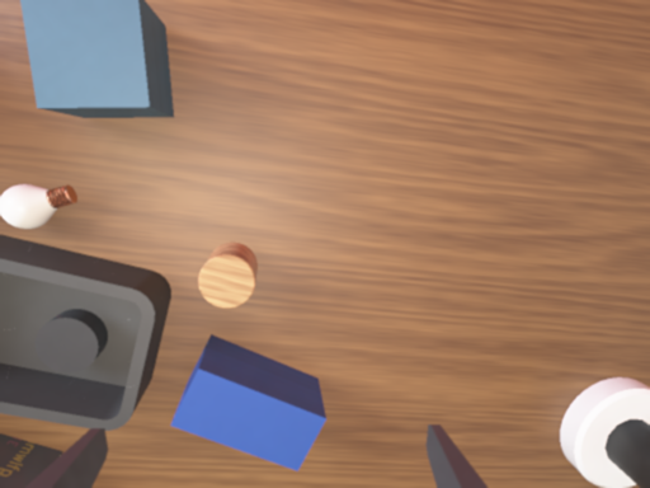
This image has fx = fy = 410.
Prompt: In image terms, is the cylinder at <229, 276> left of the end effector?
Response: Yes

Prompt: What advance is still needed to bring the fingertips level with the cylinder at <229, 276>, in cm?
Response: ~14.5cm

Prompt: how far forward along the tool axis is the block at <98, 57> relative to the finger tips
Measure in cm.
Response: ~13.7cm

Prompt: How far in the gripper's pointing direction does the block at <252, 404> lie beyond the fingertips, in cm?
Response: ~12.8cm

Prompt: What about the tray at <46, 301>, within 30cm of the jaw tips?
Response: Yes

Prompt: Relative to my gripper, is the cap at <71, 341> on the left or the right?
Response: Left

